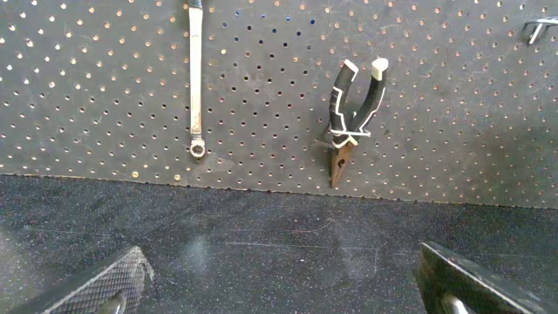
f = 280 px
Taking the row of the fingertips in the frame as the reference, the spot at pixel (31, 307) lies below it.
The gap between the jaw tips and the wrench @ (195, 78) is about 0.255 m.
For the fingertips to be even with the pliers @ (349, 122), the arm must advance 0.253 m.
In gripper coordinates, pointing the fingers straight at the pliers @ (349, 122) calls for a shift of 0.074 m right and 0.038 m down.
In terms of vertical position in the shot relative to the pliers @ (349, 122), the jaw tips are further down.
